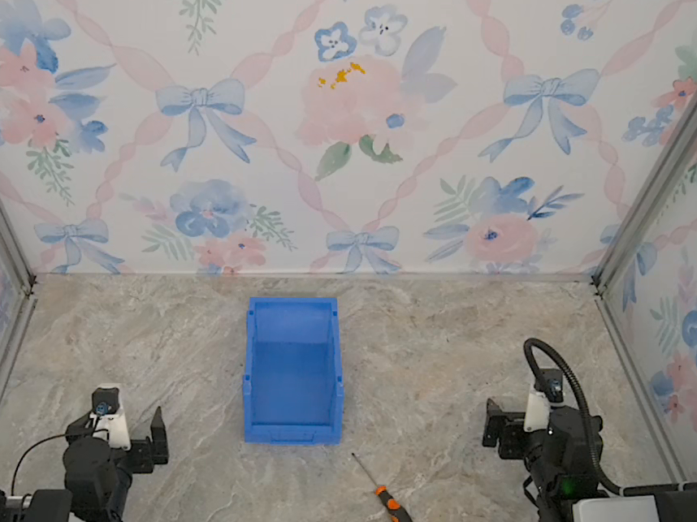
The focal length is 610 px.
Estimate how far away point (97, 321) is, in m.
1.16
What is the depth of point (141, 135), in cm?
101.8
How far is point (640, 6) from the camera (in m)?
0.86
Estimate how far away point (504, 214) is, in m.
1.14
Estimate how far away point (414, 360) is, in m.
1.10
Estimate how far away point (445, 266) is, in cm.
124.5
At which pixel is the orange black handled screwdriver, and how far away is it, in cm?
(389, 502), 91.6 cm
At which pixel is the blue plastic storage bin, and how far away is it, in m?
(292, 389), 1.086 m
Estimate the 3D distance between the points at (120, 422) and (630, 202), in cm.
98.0
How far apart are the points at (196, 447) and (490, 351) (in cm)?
56.0
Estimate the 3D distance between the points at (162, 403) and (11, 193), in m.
0.48
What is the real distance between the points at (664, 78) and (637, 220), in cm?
26.3
